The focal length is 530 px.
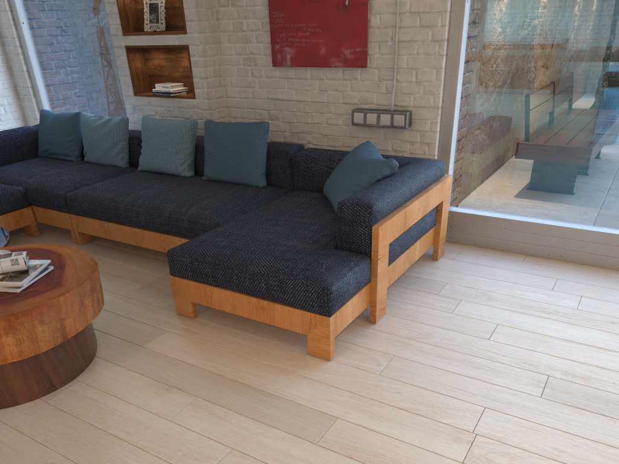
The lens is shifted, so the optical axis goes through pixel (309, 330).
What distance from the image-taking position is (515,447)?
1.97m

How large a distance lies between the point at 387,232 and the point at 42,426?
178 cm

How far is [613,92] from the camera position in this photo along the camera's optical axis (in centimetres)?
290

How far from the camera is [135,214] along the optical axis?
135 inches

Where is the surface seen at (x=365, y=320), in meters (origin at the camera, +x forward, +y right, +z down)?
(2.82, 0.30, -0.05)

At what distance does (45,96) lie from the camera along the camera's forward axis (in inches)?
213

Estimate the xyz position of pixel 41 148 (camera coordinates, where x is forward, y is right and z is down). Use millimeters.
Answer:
(4632, -2357, -1599)

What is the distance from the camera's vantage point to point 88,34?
4.72 meters

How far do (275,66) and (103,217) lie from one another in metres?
1.62

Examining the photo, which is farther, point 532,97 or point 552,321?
point 532,97

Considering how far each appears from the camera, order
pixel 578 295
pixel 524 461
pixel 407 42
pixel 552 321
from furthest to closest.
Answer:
pixel 407 42 > pixel 578 295 > pixel 552 321 > pixel 524 461

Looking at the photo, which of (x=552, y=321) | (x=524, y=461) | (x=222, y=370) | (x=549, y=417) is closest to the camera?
(x=524, y=461)

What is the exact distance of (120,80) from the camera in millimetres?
4397

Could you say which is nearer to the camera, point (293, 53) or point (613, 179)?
point (613, 179)

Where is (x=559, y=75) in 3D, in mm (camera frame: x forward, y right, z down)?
(3001, 1423, -1453)

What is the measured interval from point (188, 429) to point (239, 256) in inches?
36.3

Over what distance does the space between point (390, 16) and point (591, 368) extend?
2399mm

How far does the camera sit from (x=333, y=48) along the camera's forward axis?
11.4 feet

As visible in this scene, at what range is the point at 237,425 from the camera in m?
2.13

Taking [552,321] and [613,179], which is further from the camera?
[613,179]

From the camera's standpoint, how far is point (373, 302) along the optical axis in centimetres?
273

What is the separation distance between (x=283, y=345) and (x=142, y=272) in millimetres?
1356

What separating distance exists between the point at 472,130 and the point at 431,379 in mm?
1886
